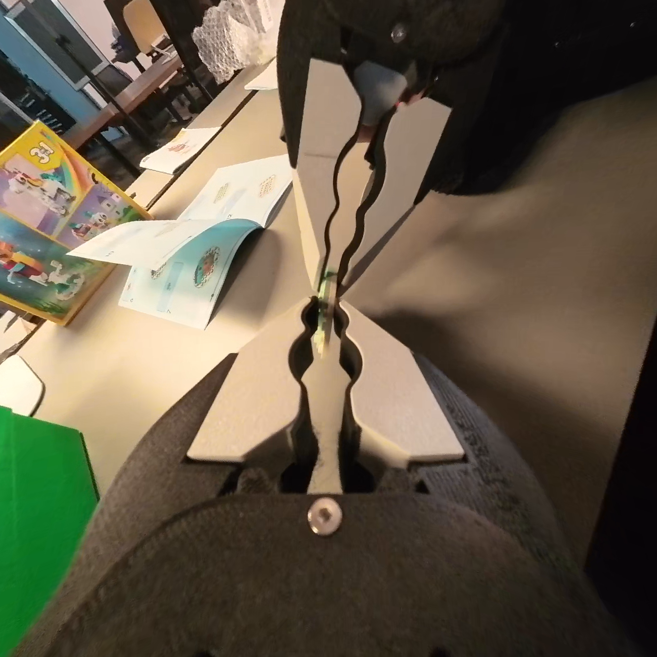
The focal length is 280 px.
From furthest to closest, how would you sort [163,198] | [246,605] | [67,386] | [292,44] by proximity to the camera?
[163,198], [67,386], [292,44], [246,605]

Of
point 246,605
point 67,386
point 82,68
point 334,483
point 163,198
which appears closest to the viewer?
point 246,605

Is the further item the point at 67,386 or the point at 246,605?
the point at 67,386

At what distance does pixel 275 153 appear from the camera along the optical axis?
364 mm

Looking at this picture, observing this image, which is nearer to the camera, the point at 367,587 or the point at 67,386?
the point at 367,587

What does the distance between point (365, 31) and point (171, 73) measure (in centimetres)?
246.5

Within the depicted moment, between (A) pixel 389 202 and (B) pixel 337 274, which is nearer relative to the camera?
(A) pixel 389 202

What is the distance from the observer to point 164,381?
235mm

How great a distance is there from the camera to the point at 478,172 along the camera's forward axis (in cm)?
20.2

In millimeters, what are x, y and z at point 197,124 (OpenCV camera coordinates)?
(-275, -428, 577)

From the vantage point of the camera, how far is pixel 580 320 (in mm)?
135

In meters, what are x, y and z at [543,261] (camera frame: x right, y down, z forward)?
(0.122, -0.038, 0.157)

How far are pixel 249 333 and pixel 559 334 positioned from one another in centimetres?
19.7

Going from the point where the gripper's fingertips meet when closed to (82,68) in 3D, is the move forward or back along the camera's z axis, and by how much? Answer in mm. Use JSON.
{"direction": "forward", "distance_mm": 1283}

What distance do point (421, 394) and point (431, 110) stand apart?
0.408ft

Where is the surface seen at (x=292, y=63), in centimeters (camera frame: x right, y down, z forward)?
(-1.5, -10.9, 11.3)

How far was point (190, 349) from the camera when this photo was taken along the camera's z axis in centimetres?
24.2

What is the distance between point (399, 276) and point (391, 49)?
0.113 metres

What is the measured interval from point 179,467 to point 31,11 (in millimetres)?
2369

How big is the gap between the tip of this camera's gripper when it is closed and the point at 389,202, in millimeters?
58

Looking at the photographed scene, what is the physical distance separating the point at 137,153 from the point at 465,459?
442.0cm

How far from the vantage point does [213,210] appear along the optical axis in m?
0.346

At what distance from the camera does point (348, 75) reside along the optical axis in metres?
0.120

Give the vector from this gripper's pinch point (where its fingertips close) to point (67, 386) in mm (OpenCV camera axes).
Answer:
(-276, 76, 139)

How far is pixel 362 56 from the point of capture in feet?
0.387

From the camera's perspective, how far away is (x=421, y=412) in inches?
2.94

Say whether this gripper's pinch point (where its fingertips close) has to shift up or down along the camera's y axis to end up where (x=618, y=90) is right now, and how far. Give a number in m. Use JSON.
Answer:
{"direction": "up", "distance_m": 0.151}
